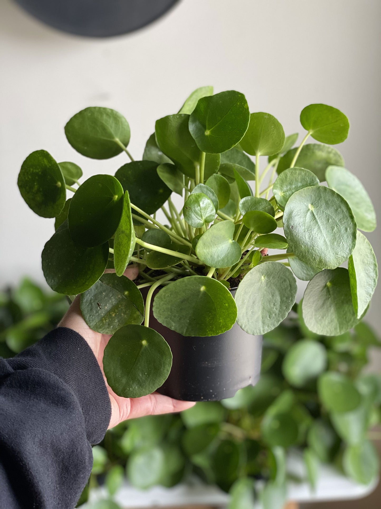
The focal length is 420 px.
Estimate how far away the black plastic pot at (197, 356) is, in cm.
55.8
